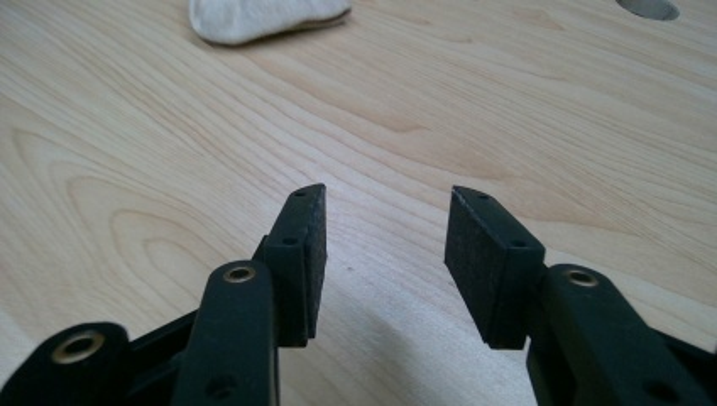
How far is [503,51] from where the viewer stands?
243mm

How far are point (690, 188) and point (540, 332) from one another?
0.178 meters

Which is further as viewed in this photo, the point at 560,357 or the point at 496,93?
the point at 496,93

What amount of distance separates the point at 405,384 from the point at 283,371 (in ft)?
0.134

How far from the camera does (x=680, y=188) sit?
0.600 feet

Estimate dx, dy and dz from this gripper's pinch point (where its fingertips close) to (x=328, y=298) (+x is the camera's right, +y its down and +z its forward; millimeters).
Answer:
(-20, 29, 25)

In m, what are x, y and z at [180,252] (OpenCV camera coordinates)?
(-0.070, 0.020, 0.144)

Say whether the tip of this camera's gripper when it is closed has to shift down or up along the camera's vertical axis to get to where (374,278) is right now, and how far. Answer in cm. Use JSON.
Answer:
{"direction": "down", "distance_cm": 2.3}

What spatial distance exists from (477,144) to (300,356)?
13.3 centimetres

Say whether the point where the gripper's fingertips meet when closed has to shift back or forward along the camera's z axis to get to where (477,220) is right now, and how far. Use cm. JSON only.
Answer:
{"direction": "back", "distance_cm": 2.9}

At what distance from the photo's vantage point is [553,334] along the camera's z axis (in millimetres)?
65

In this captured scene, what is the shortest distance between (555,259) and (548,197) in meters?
0.034

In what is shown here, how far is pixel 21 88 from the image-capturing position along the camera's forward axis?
7.50 inches

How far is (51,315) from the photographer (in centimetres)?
12.7

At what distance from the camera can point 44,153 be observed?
167 millimetres

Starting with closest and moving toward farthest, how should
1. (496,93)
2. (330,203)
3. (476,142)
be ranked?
(330,203)
(476,142)
(496,93)

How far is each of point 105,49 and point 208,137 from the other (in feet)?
0.330

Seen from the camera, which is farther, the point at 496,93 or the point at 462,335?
the point at 496,93

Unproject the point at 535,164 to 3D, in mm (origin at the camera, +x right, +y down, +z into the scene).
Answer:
(89, -19, 185)

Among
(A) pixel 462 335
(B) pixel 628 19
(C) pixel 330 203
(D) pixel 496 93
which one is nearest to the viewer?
(A) pixel 462 335

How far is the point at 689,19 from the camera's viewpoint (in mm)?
287

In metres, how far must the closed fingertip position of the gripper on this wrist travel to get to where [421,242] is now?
0.046

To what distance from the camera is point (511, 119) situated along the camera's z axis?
0.204 meters

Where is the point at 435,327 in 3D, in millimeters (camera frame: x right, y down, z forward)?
(28, 46, 134)

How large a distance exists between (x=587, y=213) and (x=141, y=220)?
0.644ft

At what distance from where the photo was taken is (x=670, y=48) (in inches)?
10.25
